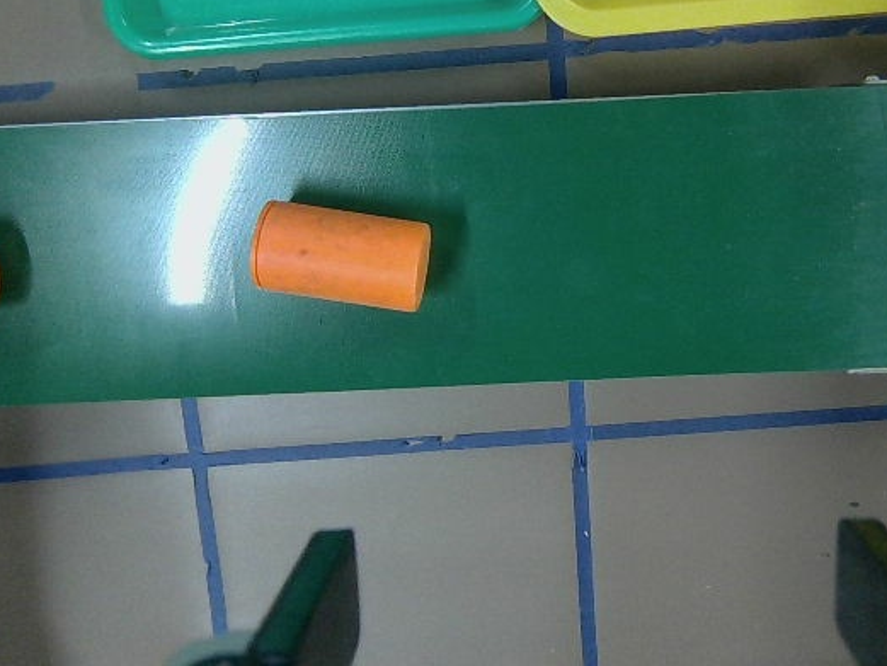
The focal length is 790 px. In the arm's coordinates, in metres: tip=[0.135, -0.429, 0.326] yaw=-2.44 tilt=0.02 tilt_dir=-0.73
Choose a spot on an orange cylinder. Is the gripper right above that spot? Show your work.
Orange cylinder: at (319, 252)
Going straight down, the gripper lands at: (558, 320)
Offset right in the picture ≈ -0.117 m
Offset up in the picture ≈ 0.041 m
Picture right, in the arm's axes = (cos(yaw), sin(yaw)) = (cos(-2.44), sin(-2.44)) = (-0.764, -0.645)
Picture up, in the arm's axes = (-sin(yaw), cos(yaw)) = (0.645, -0.764)
Move = offset right × picture right + offset up × picture up = -0.117 × (-0.764, -0.645) + 0.041 × (0.645, -0.764) = (0.116, 0.044) m
Goal = tip + move = (0.135, -0.429) + (0.116, 0.044) = (0.251, -0.385) m
Distance to move = √(0.116² + 0.044²) = 0.124 m
Lined up (within 0.02 m)? 0.124 ≥ 0.02, so no
